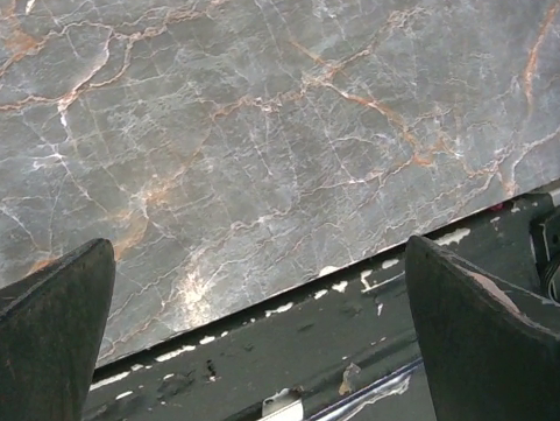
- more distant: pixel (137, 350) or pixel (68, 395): Pixel (137, 350)
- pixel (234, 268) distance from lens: 23.6 cm
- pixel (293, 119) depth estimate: 24.8 cm
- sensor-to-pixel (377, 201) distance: 27.3 cm
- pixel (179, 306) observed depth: 22.5 cm
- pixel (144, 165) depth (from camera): 21.6 cm
